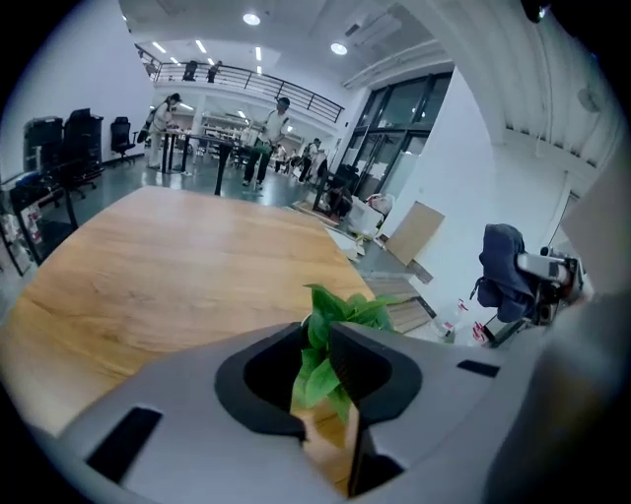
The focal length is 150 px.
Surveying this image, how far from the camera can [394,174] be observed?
3.133 meters

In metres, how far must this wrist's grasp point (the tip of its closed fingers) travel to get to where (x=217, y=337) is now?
0.226

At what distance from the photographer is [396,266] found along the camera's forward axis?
2.100m

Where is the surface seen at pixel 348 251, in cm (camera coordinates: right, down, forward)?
(40.1, 0.9, 176.3)

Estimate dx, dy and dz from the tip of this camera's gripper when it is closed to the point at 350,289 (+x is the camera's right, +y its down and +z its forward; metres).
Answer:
(0.106, 0.073, 0.353)

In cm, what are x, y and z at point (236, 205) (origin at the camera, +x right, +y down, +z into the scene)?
(-39.4, -22.8, 67.6)

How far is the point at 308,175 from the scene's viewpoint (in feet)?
16.279

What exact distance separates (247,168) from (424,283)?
3.570 meters

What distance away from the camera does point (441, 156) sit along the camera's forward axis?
6.032 ft

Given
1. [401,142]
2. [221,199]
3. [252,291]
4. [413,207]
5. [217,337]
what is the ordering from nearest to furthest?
[217,337] < [252,291] < [221,199] < [413,207] < [401,142]

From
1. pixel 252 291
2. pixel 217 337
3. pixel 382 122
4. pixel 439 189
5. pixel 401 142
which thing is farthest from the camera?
pixel 382 122

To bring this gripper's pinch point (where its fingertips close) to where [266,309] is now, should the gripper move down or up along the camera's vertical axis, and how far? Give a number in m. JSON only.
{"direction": "down", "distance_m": 0.073}

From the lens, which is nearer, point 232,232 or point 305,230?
point 232,232

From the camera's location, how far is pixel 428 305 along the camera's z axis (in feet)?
6.304

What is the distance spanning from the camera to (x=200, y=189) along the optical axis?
1.841 metres

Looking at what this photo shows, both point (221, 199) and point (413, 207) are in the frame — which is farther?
point (413, 207)

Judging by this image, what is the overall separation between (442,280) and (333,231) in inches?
71.29

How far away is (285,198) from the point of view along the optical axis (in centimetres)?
277.4

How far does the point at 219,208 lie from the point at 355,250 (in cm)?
161.8

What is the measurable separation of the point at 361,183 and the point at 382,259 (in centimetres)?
293.1

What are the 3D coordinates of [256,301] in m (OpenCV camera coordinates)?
(-0.128, 0.113, 0.306)

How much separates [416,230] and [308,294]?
8.391 ft

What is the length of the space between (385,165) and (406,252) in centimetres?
247.1

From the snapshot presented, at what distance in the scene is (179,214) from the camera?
0.444 meters

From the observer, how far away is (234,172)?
3269 mm

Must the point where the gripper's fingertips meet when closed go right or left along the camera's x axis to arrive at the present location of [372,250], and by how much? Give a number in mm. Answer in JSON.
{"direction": "right", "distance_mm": 880}

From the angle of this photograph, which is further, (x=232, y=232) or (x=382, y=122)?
(x=382, y=122)
